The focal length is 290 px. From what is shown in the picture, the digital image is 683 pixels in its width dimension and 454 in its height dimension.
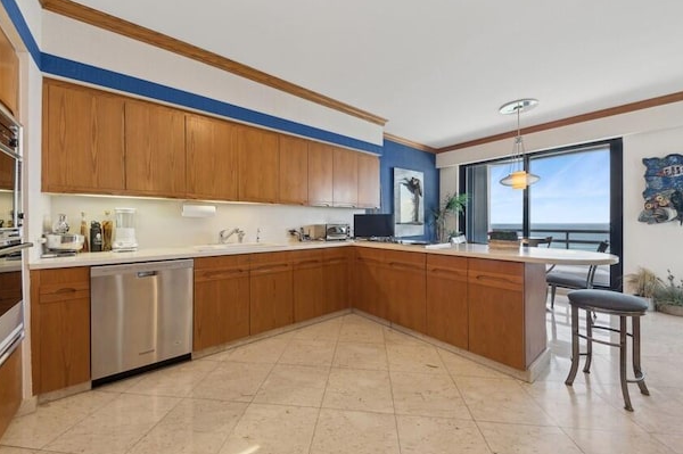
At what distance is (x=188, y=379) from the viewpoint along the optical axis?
2.20 meters

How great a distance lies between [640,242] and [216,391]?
5.41 metres

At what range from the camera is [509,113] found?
4.26 metres

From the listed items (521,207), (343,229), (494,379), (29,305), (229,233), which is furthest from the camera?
(521,207)

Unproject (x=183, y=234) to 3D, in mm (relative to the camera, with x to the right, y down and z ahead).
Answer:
(-1642, 85, 3011)

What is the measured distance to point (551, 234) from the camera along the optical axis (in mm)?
6081

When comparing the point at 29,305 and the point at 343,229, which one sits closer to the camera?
the point at 29,305

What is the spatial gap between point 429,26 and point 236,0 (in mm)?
1547

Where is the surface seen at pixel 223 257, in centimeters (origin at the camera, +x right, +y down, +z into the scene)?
(-109, 29, 268)

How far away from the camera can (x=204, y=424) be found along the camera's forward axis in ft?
5.53

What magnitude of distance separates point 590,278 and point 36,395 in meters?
4.97

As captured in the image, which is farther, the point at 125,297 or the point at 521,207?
the point at 521,207

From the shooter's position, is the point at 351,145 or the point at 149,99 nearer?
the point at 149,99

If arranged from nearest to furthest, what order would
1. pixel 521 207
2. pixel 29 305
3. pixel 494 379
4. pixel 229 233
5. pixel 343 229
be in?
1. pixel 29 305
2. pixel 494 379
3. pixel 229 233
4. pixel 343 229
5. pixel 521 207

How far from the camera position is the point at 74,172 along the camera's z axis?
2.21m

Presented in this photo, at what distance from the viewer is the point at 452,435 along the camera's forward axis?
63.2 inches

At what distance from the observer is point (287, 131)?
3.53 meters

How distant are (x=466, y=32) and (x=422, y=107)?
5.33 ft

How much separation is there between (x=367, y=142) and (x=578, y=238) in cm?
484

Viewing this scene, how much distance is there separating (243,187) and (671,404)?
12.4ft

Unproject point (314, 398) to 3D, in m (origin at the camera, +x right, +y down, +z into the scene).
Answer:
(-0.18, 1.16, 1.95)

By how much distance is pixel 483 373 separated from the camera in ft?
7.51

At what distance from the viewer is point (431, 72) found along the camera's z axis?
320cm
